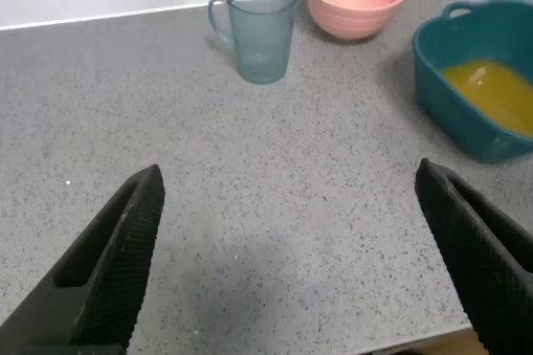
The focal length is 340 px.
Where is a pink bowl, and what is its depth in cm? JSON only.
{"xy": [353, 21], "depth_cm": 45.4}
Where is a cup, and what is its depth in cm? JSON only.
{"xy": [261, 17], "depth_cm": 37.8}
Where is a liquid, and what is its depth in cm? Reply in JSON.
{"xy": [488, 83], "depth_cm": 46.1}
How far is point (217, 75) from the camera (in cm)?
47.9
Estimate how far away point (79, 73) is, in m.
0.484
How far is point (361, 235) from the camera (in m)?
0.352
